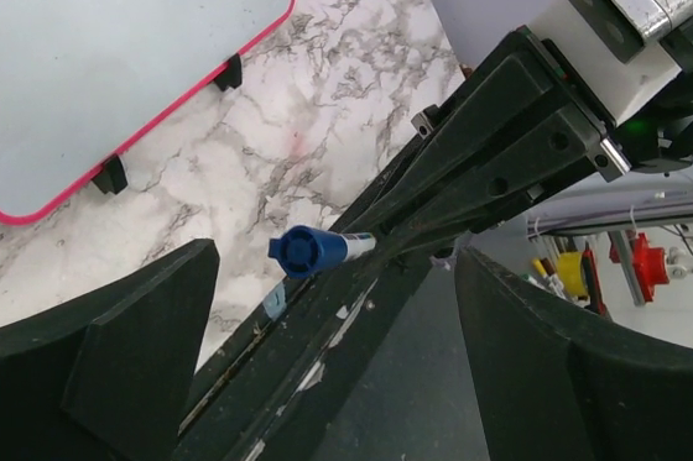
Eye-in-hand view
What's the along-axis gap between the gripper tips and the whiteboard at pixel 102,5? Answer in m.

0.215

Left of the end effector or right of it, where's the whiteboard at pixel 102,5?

left

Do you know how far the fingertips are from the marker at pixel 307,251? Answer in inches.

0.4

